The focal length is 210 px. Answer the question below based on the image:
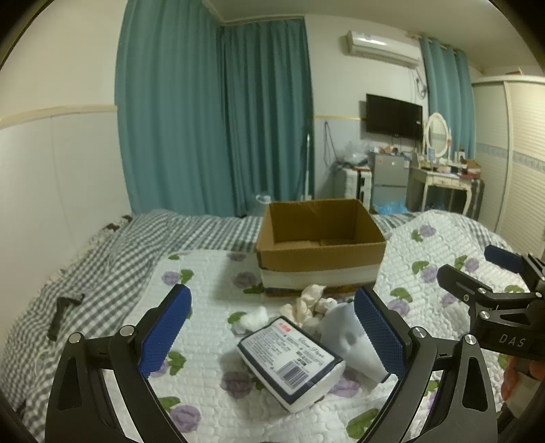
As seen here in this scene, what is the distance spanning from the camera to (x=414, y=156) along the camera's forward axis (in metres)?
1.827

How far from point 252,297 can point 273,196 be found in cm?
203.3

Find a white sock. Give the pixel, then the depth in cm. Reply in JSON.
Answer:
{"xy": [347, 337], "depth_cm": 22.4}

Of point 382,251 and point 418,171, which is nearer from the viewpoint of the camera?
point 382,251

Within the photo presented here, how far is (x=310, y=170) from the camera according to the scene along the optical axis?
216.7cm

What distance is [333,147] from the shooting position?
6.627 ft

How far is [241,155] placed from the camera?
2.175m

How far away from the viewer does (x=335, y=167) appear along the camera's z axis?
205.6 cm

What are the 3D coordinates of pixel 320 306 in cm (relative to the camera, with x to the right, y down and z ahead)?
(8.4, 12.8, 32.4)

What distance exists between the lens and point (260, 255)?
1.079ft

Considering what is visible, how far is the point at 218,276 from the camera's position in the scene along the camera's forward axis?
0.424 metres

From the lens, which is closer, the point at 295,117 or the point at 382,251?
the point at 382,251

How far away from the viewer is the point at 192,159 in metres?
1.397

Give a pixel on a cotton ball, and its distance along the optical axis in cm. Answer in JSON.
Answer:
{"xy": [254, 315], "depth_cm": 31.8}

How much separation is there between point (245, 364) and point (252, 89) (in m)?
2.358

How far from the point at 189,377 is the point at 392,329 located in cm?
28.2

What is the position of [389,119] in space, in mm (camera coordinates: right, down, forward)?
(1255, -1156, 1734)

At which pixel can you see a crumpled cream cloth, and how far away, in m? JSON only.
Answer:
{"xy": [308, 302], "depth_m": 0.309}

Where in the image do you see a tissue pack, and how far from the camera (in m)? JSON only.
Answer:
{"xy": [291, 360], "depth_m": 0.201}

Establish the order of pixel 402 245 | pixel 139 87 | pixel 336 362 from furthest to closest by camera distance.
pixel 139 87 → pixel 402 245 → pixel 336 362

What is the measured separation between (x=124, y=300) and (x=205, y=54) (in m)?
1.956
